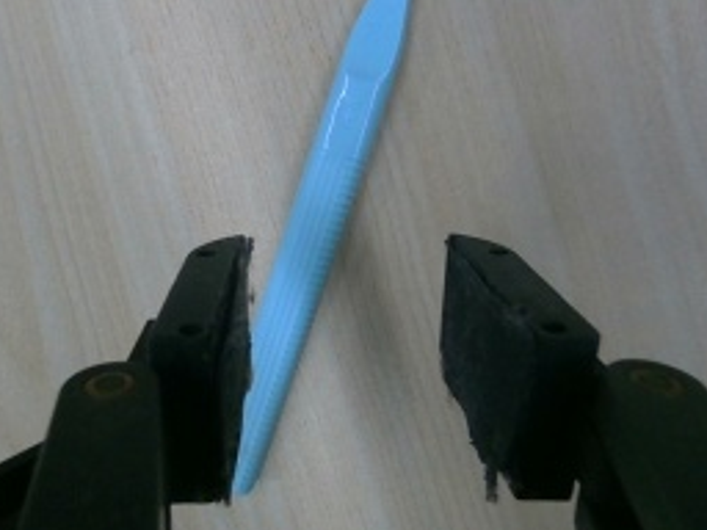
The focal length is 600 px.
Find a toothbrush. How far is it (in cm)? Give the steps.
Position in the image: (360, 92)
Endpoints: (300, 190), (350, 206)
Size in the image = √((350 − 300)² + (206 − 190)²) = 52 px
Actual size ≈ 1.2 cm
Depth = focal length × actual size ÷ size in the image = 600 × 1.2 ÷ 52 = 13.8 cm
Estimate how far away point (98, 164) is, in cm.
14.5
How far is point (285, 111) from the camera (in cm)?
13.6
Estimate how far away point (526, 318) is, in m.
0.07
